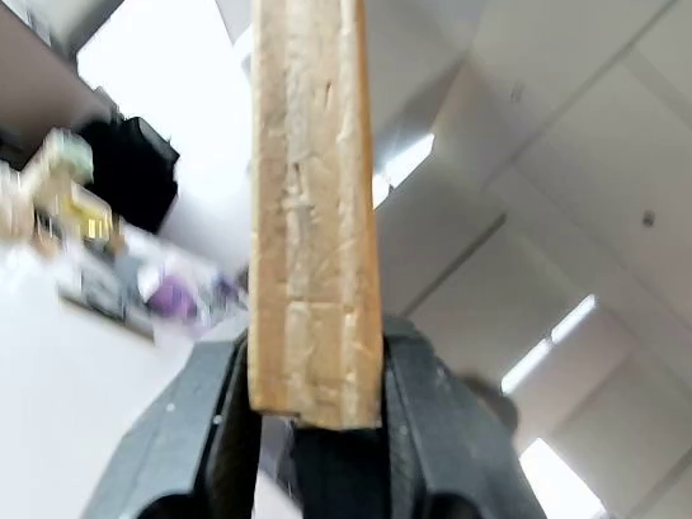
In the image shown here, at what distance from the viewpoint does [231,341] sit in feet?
0.244

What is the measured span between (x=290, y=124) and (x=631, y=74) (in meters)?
2.252

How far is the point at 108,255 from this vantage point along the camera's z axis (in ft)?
2.855

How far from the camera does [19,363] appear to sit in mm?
419

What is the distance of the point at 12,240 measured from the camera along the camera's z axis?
0.611 meters

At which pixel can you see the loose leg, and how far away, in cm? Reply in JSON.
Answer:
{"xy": [310, 163], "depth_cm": 7.6}

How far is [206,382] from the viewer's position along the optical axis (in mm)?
64

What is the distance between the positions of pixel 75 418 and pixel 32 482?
11.4 centimetres

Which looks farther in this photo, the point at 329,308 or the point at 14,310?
the point at 14,310

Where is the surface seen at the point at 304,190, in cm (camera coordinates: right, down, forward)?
(-0.8, -1.3, 7.4)

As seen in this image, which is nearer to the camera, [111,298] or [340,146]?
[340,146]

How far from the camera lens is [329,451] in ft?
0.231

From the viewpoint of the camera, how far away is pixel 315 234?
0.238 feet

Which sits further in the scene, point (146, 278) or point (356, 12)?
point (146, 278)

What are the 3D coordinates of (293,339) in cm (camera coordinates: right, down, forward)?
(-1.0, 1.5, 6.9)

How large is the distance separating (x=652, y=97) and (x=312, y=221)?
2277 millimetres

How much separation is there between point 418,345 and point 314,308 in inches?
0.84

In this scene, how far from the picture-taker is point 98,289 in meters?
0.714
